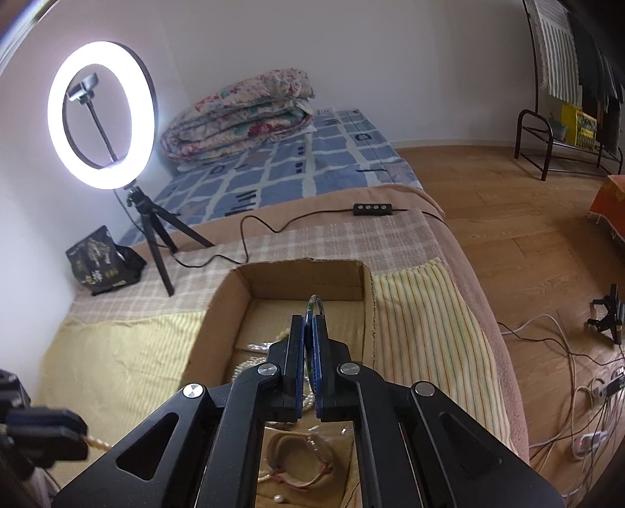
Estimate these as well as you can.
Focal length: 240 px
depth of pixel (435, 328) About 9.0 in.
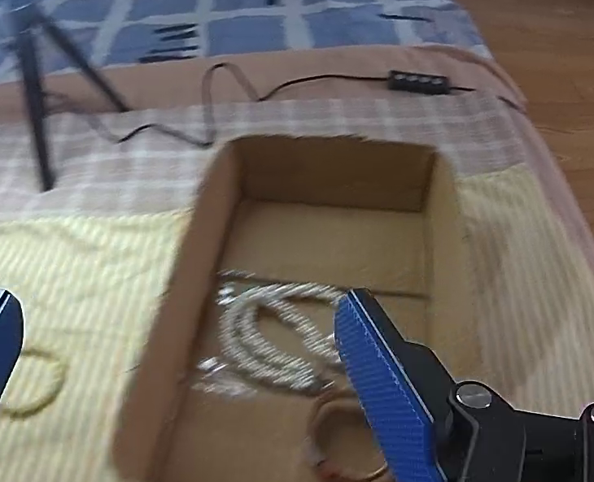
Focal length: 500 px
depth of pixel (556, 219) About 15.0 in.
